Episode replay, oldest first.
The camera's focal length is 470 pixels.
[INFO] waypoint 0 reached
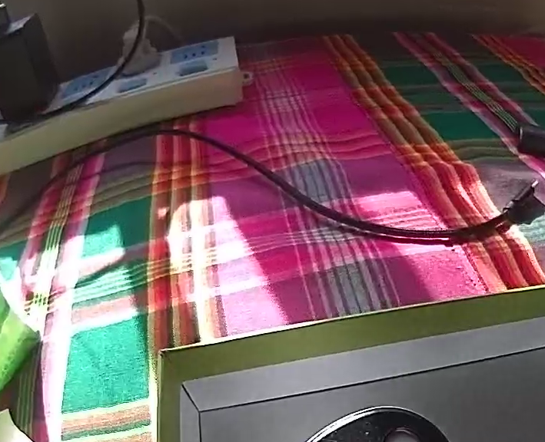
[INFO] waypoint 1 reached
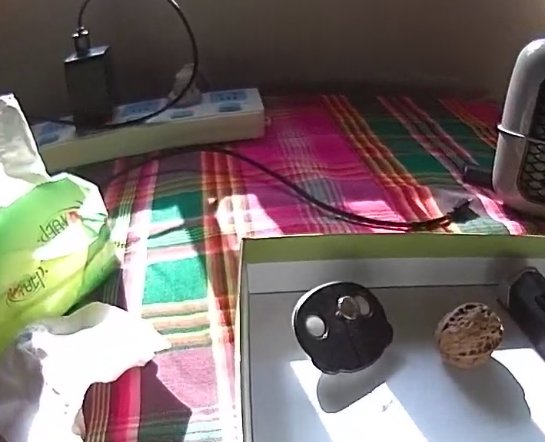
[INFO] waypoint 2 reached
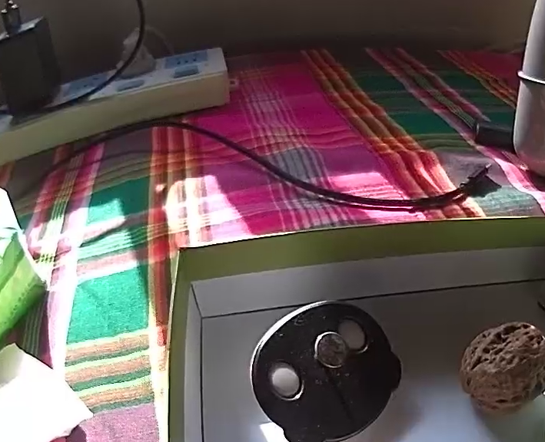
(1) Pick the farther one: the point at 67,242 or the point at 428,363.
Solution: the point at 67,242
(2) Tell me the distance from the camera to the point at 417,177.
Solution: 24.8 centimeters
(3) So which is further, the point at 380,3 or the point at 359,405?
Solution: the point at 380,3
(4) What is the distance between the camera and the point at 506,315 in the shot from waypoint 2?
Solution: 16.4 centimeters
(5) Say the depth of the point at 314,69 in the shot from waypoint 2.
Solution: 39.6 centimeters
